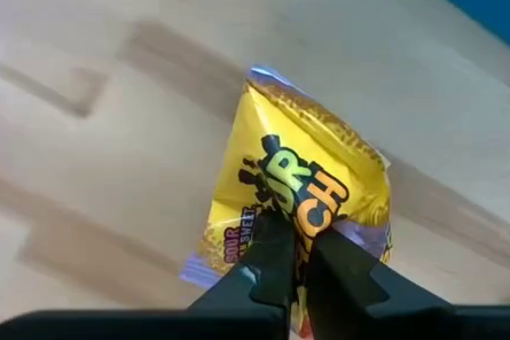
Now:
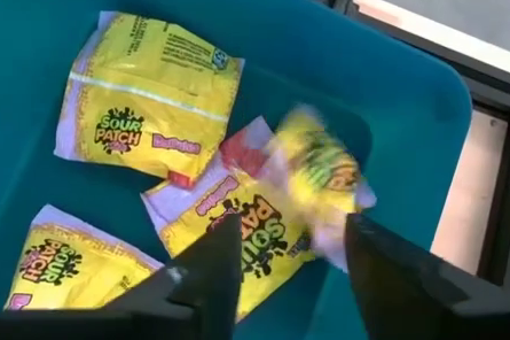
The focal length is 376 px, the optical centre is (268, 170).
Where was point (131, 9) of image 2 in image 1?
out of view
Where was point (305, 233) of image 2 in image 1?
out of view
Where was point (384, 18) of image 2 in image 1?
out of view
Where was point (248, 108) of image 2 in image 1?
out of view
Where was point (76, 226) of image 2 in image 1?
out of view
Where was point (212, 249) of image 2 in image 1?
on the gripper
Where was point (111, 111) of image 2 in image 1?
out of view
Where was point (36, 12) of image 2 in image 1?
out of view
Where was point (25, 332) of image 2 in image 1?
on the gripper
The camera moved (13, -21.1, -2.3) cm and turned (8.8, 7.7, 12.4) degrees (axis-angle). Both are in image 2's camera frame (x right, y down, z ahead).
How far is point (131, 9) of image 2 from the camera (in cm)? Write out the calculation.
Match in image 1: out of view, so can't triangulate
Depth ≈ 19.0 cm
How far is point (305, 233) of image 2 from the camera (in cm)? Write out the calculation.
Match in image 1: out of view, so can't triangulate
Depth ≈ 19.3 cm
